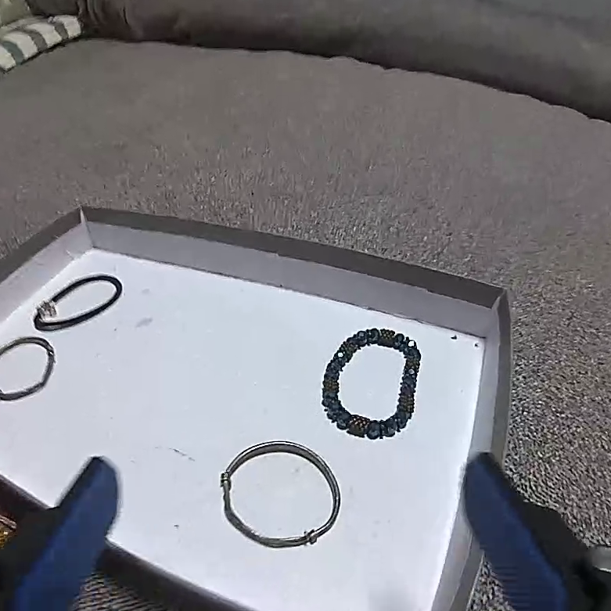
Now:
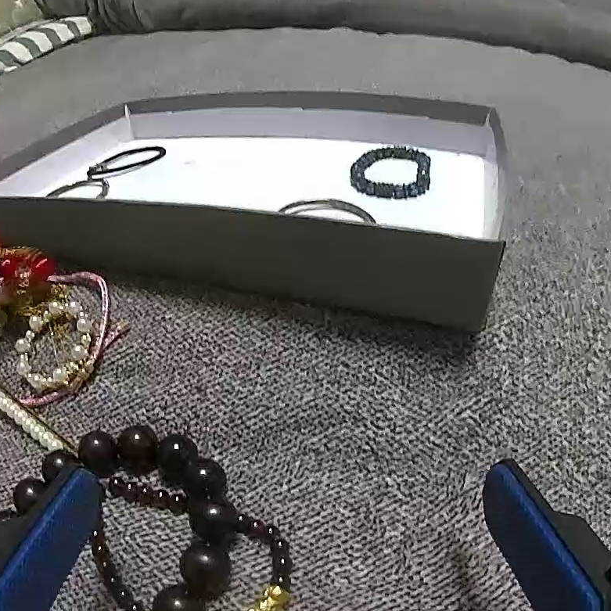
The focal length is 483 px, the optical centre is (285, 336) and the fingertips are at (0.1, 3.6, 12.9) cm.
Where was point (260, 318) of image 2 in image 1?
out of view
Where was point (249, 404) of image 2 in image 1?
out of view
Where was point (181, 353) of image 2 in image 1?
out of view
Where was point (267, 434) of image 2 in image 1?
out of view
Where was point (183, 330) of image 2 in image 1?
out of view
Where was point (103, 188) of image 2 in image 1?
[48, 357]
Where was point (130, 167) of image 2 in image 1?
[80, 320]
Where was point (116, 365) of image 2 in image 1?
out of view
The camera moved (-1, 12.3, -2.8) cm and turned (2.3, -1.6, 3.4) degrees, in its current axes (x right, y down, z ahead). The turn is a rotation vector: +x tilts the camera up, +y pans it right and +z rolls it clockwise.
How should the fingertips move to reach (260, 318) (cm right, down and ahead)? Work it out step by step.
Same point in image 1: out of view, so can't triangulate
Depth by eye ≈ 17.9 cm
Right of the camera = (x − centre x) × depth / focal length = (260 − 285) × 17.9 / 483 = -0.9 cm
Down from the camera = (y − centre y) × depth / focal length = (318 − 336) × 17.9 / 483 = -0.7 cm
Offset = (right, down, depth) − fingertips = (-0.9, -0.7, 17.9) − (0.1, 3.6, 12.9) = (-1.0, -4.3, 5.0) cm
Is that point where the fingertips would close? no
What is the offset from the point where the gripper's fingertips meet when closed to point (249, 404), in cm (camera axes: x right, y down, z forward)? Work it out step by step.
Same point in image 1: out of view, so can't triangulate
Depth by eye ≈ 16.4 cm
Right of the camera = (x − centre x) × depth / focal length = (249 − 285) × 16.4 / 483 = -1.2 cm
Down from the camera = (y − centre y) × depth / focal length = (404 − 336) × 16.4 / 483 = 2.3 cm
Offset = (right, down, depth) − fingertips = (-1.2, 2.3, 16.4) − (0.1, 3.6, 12.9) = (-1.3, -1.3, 3.5) cm
Is that point where the fingertips would close? no
